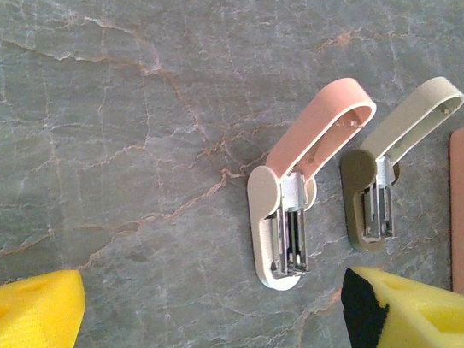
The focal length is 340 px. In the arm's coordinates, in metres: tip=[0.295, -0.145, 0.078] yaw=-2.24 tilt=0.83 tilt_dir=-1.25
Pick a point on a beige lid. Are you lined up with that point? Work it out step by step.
Beige lid: at (401, 121)
Spot straight below the gripper: (136, 267)
Error right in the image ~ 0.136 m
Error up in the image ~ 0.075 m
Image right, in the arm's axes = (cos(yaw), sin(yaw)) = (cos(-2.24), sin(-2.24)) = (-0.620, -0.784)
Image up, in the arm's axes = (-sin(yaw), cos(yaw)) = (0.784, -0.620)
Move = error right * image right + error up * image up = 0.136 * (-0.620, -0.784) + 0.075 * (0.784, -0.620) = (-0.026, -0.153) m
Target = tip + move = (0.295, -0.145) + (-0.026, -0.153) = (0.269, -0.298) m
Distance to move = sqrt((-0.026)**2 + (-0.153)**2) = 0.155 m
Lined up (within 0.02 m)? 0.155 >= 0.02, so no
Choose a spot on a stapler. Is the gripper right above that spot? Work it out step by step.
Stapler: at (297, 185)
Spot straight below the gripper: (136, 267)
Error right in the image ~ 0.078 m
Error up in the image ~ 0.039 m
Image right, in the arm's axes = (cos(yaw), sin(yaw)) = (cos(-2.24), sin(-2.24)) = (-0.620, -0.784)
Image up, in the arm's axes = (-sin(yaw), cos(yaw)) = (0.784, -0.620)
Move = error right * image right + error up * image up = 0.078 * (-0.620, -0.784) + 0.039 * (0.784, -0.620) = (-0.018, -0.085) m
Target = tip + move = (0.295, -0.145) + (-0.018, -0.085) = (0.277, -0.230) m
Distance to move = sqrt((-0.018)**2 + (-0.085)**2) = 0.087 m
Lined up (within 0.02 m)? 0.087 >= 0.02, so no
